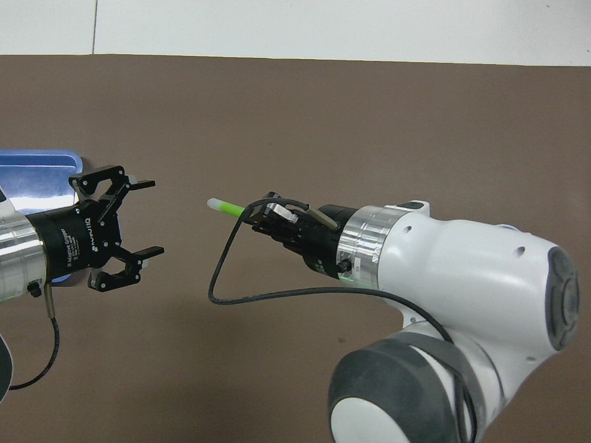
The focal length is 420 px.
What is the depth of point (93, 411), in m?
0.819
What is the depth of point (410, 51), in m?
0.940
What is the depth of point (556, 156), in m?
0.903
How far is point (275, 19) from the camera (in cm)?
95.0
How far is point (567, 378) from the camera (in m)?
0.847
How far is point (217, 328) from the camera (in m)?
0.849
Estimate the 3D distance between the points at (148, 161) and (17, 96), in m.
0.329
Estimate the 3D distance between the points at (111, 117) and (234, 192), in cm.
31.2
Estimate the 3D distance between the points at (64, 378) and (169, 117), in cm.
57.1
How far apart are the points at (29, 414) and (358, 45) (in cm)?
102.1
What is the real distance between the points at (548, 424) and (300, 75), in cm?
87.1
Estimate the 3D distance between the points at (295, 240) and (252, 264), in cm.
45.0
